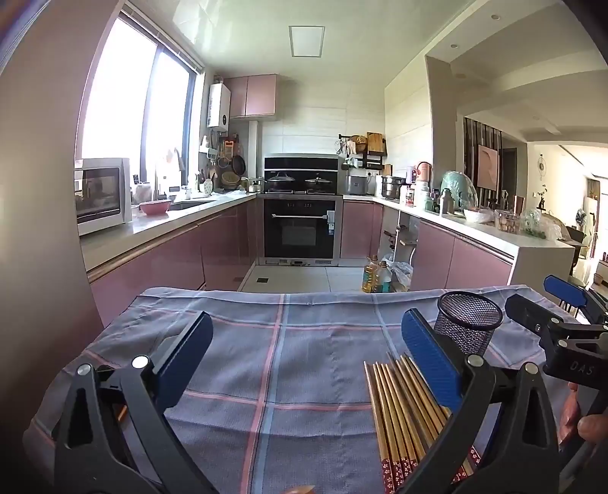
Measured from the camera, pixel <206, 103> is 202.4 cm away.
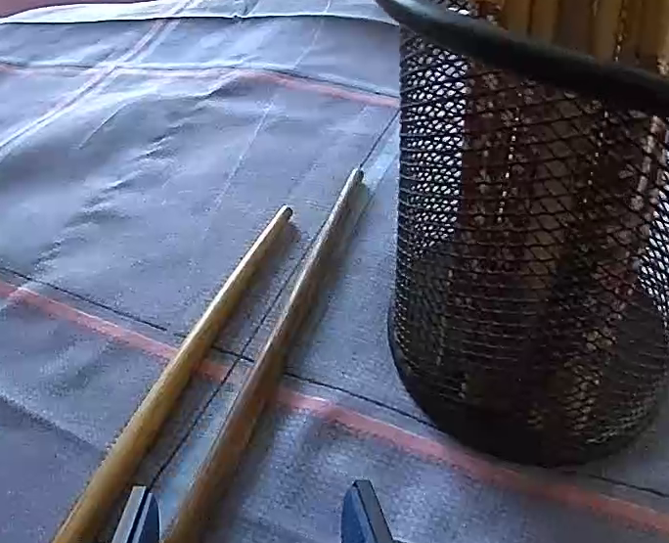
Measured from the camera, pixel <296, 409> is 14.6 cm away.
